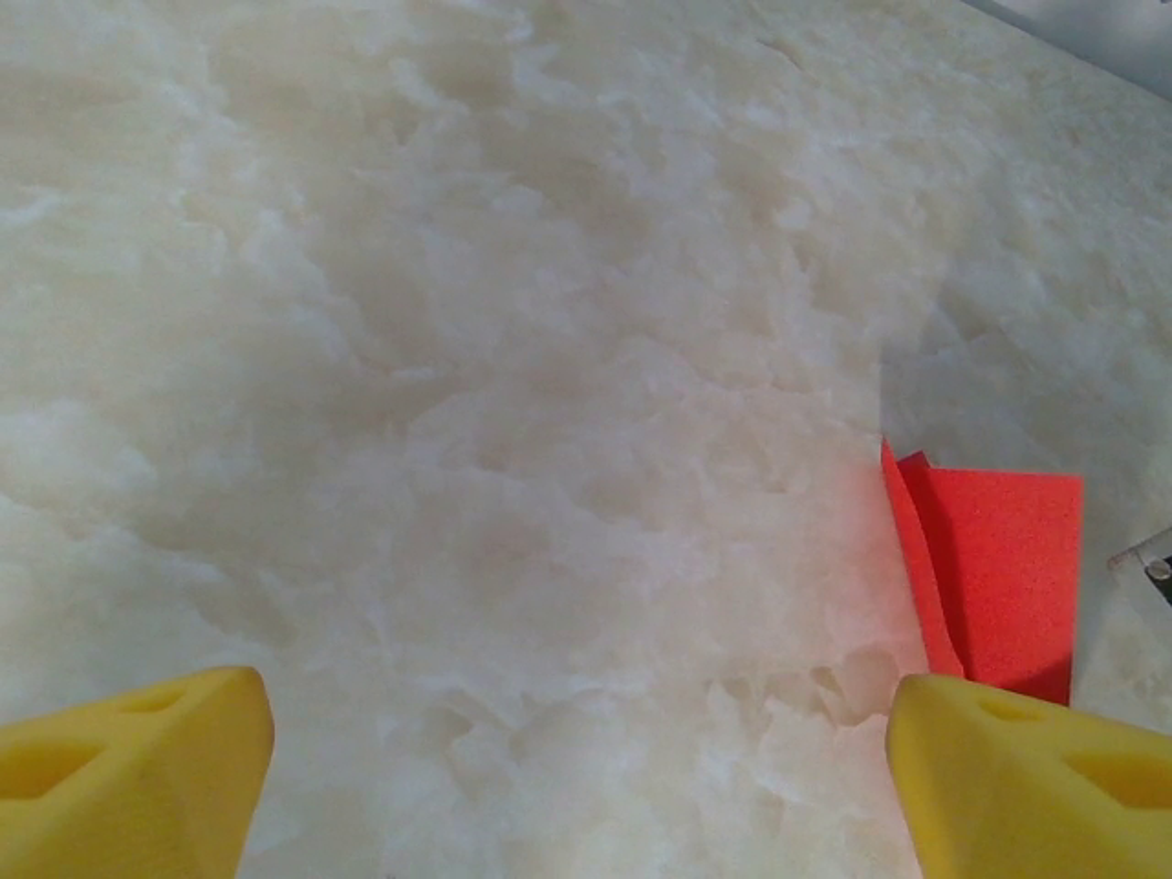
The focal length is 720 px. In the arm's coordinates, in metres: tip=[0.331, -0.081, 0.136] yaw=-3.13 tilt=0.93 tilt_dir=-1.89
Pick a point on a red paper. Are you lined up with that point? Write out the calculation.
Red paper: pixel (997, 566)
Spot straight below the gripper: (402, 730)
Gap right in the picture: about 0.198 m
Gap up in the picture: about 0.056 m
Picture right, in the arm's axes = (cos(yaw), sin(yaw)) = (cos(-3.13), sin(-3.13)) = (-1.000, -0.012)
Picture up, in the arm's axes = (-sin(yaw), cos(yaw)) = (0.012, -1.000)
Move = gap right * picture right + gap up * picture up = 0.198 * (-1.000, -0.012) + 0.056 * (0.012, -1.000) = (-0.197, -0.058) m
New position = tip + move = (0.331, -0.081) + (-0.197, -0.058) = (0.134, -0.139) m
Distance to move = sqrt((-0.197)^2 + (-0.058)^2) = 0.205 m
Lined up (within 0.02 m)? 0.205 >= 0.02, so no
